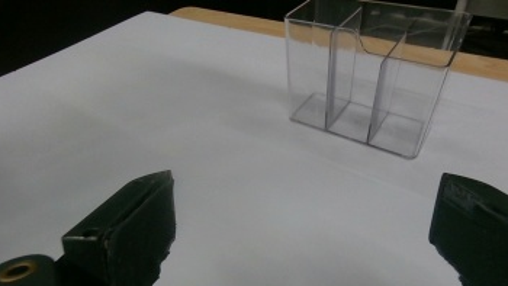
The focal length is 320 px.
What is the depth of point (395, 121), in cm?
25.4
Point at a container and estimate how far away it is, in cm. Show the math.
Pixel: (392, 68)
Opposite edges: (287, 36), (441, 87)
Size in pixels = √((441 - 287)² + (87 - 36)²) = 162 px
Actual size ≈ 12.5 cm
Distance = focal length × actual size / size in pixels = 320 × 12.5 / 162 = 24.7 cm
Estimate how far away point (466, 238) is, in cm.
7.7
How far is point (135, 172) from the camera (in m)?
0.285
